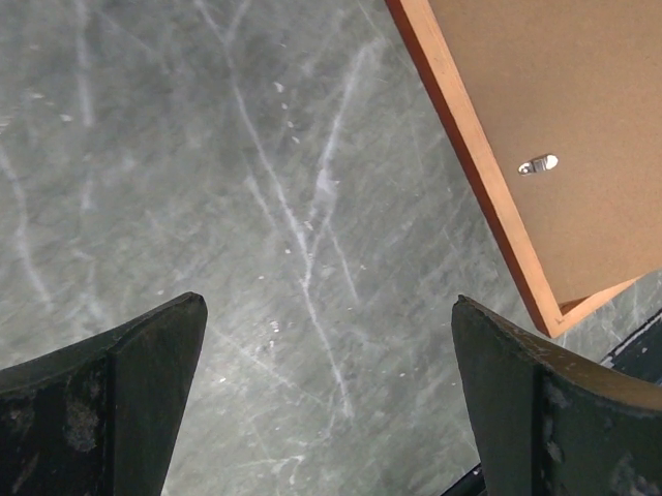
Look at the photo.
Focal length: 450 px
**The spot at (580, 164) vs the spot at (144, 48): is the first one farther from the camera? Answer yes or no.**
yes

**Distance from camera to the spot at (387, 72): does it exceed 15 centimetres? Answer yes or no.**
yes

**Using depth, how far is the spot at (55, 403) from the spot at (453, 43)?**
26.5 centimetres

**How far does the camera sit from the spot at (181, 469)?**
29.7 centimetres

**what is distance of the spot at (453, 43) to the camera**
26.1 centimetres

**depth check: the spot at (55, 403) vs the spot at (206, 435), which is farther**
the spot at (206, 435)

